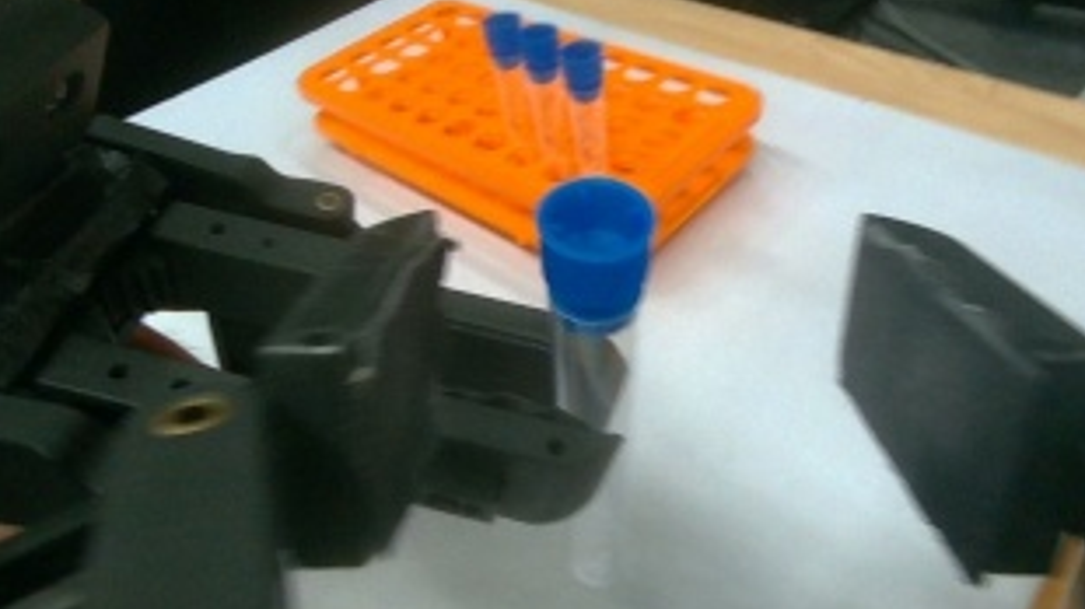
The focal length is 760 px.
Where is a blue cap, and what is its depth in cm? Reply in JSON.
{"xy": [593, 215], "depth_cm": 10.5}
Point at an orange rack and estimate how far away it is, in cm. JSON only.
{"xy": [404, 92], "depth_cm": 41.5}
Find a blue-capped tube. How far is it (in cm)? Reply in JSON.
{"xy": [582, 54], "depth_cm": 28.4}
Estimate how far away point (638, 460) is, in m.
0.278
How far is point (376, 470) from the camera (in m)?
0.073
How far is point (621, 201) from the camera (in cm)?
10.5
